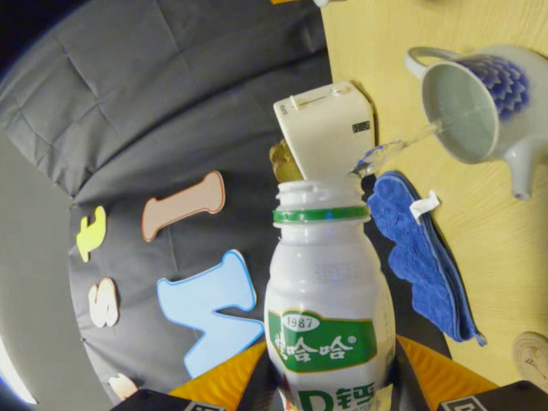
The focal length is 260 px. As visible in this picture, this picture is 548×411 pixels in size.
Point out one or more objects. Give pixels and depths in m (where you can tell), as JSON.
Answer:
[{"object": "bottle", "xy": [328, 324], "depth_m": 0.080}, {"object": "open teapot", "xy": [496, 111]}]

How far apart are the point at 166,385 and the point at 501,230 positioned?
0.91 m

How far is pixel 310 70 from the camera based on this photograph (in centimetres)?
70.9

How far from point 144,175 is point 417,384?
92.8 centimetres

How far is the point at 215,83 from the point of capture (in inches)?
30.79

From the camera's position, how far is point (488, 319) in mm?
217

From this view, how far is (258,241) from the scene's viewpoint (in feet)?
1.88

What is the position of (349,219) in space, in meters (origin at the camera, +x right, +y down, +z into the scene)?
(0.027, 0.005, 0.090)

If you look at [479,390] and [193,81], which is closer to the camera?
[479,390]

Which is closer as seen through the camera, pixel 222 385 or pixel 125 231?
pixel 222 385

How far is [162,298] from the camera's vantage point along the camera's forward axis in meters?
0.63

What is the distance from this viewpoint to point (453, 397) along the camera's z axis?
4.8 centimetres

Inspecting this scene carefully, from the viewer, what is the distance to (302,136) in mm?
390

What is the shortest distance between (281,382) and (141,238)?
76.4cm

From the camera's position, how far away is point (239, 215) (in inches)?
24.12

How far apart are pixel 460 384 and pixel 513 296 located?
0.21m

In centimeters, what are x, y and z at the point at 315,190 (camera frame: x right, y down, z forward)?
(1.5, -0.6, 9.3)

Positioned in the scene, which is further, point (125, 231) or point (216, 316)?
point (125, 231)
